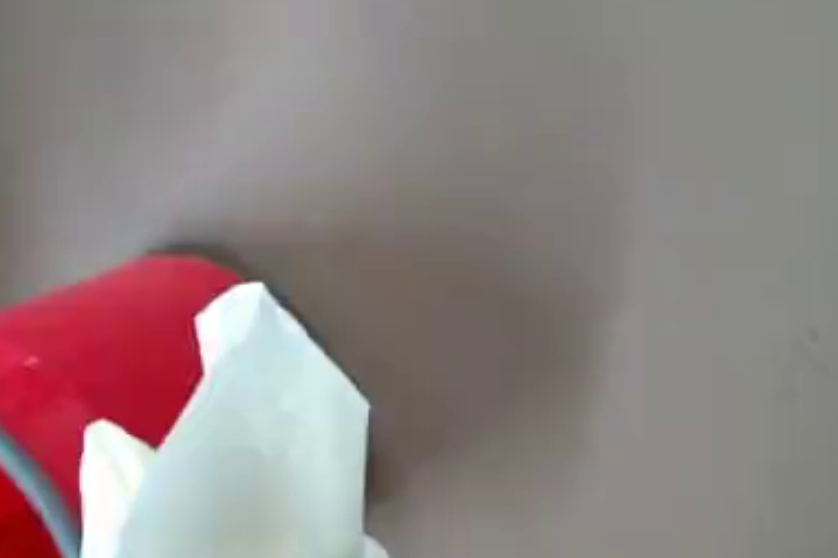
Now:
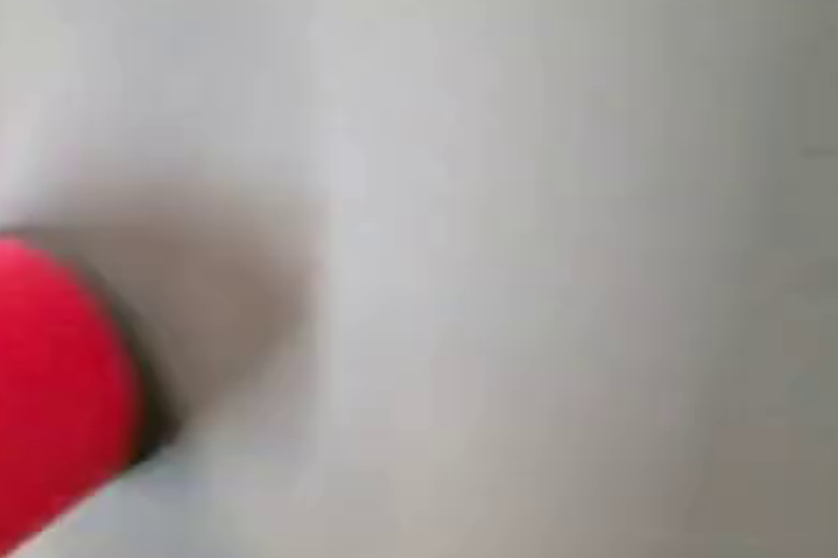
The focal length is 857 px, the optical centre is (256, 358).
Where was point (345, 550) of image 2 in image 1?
out of view
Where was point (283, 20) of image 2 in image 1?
[596, 5]
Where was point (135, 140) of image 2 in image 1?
[370, 144]
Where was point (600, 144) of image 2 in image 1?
out of view
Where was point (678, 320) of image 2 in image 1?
out of view
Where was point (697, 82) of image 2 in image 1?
out of view
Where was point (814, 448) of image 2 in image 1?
out of view
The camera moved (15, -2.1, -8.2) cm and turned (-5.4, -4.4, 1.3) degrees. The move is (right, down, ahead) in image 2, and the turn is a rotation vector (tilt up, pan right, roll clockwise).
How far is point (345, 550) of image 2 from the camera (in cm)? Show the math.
Same point in image 1: out of view, so can't triangulate
Depth ≈ 51.2 cm
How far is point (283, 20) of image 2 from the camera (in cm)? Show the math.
Same point in image 1: (596, 5)
Lens distortion: small
With the camera's turn undone = (596, 5) rotated by (5.4, 4.4, -1.3) degrees = (683, -118)
Parallax in x = 683 - 283 = 400 px
Pixels from centre = 683 - 256 = 427 px
Depth = (focal length × move right - pixels from centre × move ahead) / parallax = (857 × 15 - 427 × (-8.2)) / 400 = (12855 - (-3501.4)) / 400 = 16356.4 / 400 = 40.9 cm
